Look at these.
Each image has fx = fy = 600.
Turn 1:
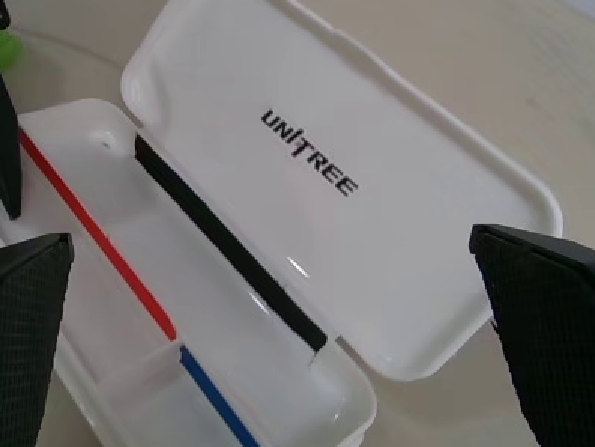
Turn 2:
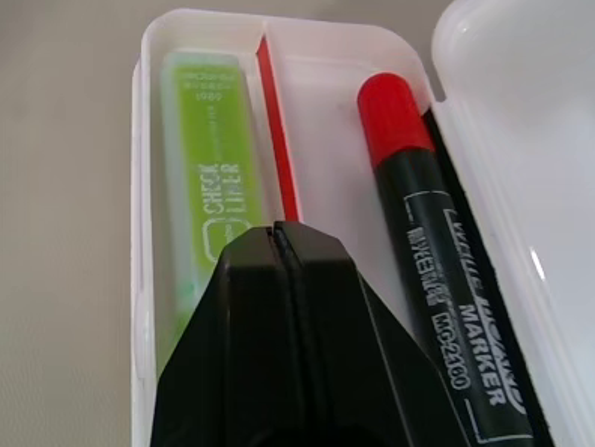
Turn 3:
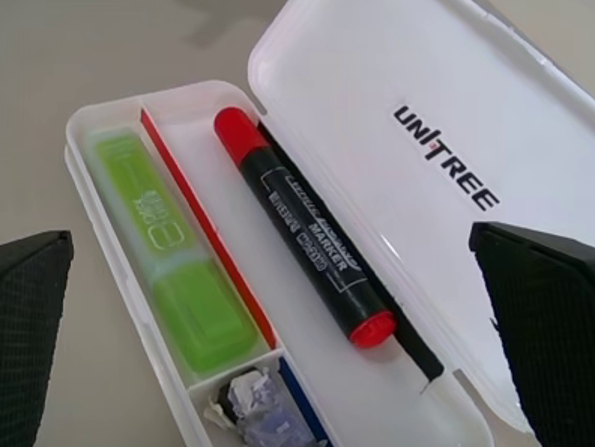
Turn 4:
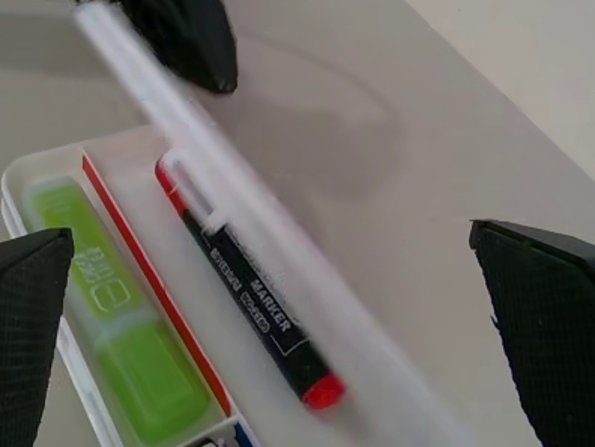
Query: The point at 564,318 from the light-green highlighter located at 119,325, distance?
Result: around 15.3 cm
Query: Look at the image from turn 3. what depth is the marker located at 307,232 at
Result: around 24.6 cm
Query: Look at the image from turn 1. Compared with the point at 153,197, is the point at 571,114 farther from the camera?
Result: yes
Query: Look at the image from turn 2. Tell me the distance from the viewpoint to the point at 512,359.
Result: around 14.1 cm
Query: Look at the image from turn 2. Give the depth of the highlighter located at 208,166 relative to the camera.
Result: around 14.4 cm
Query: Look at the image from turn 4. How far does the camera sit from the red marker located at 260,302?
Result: around 23.0 cm
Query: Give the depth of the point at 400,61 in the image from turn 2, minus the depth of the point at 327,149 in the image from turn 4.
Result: -13.2 cm
